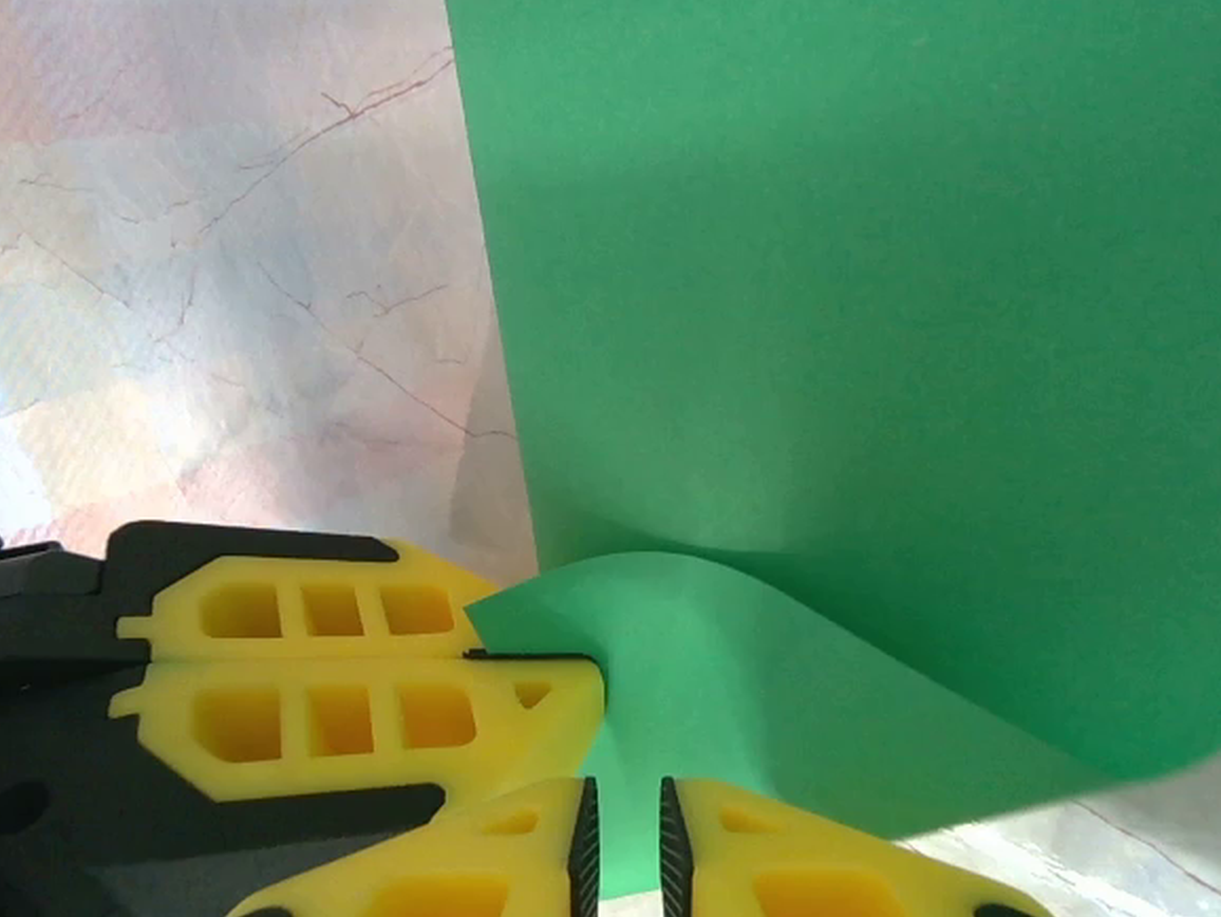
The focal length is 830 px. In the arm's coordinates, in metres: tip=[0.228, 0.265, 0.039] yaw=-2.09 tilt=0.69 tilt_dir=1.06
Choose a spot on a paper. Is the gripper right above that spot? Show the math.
Paper: pixel (900, 313)
Spot straight below the gripper: (751, 699)
Offset right in the image ≈ 0.013 m
Offset up in the image ≈ 0.052 m
Image right, in the arm's axes = (cos(yaw), sin(yaw)) = (cos(-2.09), sin(-2.09)) = (-0.496, -0.868)
Image up, in the arm's axes = (-sin(yaw), cos(yaw)) = (0.868, -0.496)
Move = offset right × image right + offset up × image up = 0.013 × (-0.496, -0.868) + 0.052 × (0.868, -0.496) = (0.039, -0.037) m
Goal = tip + move = (0.228, 0.265) + (0.039, -0.037) = (0.267, 0.228) m
Length of the move = √(0.039² + (-0.037)²) = 0.054 m
Lined up (within 0.02 m)? 0.054 ≥ 0.02, so no
